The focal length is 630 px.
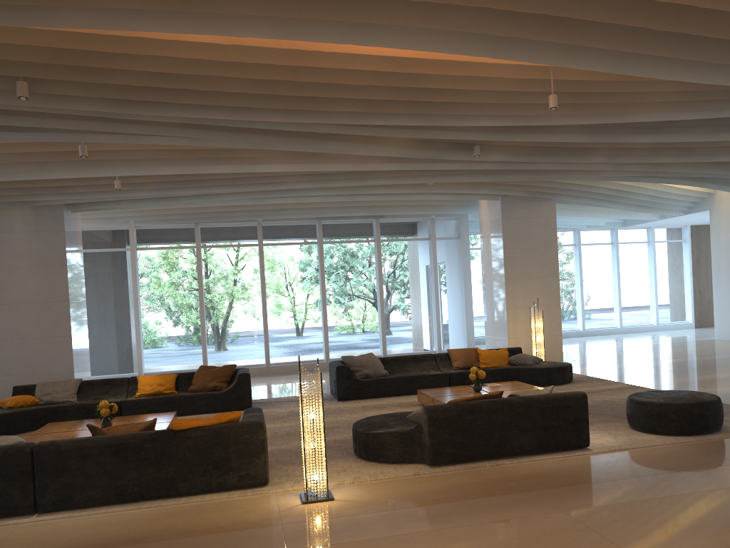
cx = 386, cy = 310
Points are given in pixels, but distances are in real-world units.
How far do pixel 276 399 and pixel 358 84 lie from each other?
19.4 ft

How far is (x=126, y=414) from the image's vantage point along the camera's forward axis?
9.31 meters

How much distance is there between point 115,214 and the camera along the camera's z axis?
1350 centimetres

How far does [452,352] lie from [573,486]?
236 inches

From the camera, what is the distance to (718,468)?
17.9 ft

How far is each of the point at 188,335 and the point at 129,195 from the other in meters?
4.68

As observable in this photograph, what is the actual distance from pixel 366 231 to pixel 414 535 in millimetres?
11446

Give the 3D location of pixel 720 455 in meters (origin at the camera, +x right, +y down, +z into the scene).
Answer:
(3.08, 1.34, 5.84)

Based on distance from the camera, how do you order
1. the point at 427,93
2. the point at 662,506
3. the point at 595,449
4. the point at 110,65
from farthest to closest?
1. the point at 427,93
2. the point at 595,449
3. the point at 110,65
4. the point at 662,506

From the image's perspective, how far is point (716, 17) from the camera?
5.35 m

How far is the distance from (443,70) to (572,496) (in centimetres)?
421

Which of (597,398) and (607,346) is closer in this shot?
(597,398)

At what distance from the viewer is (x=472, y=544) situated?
4.09m

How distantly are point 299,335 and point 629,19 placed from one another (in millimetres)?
11015

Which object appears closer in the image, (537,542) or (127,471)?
(537,542)

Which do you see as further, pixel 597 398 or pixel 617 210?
pixel 617 210

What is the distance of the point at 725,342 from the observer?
16087 millimetres

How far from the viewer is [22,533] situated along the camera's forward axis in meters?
4.78

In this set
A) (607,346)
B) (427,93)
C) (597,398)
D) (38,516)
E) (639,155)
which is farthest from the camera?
(607,346)

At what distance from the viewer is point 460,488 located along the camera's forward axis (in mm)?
5283

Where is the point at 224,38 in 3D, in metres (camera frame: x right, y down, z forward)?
(-1.42, -2.38, 5.54)

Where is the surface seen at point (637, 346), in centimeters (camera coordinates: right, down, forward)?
(651, 93, 1642)

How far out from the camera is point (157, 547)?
14.2ft
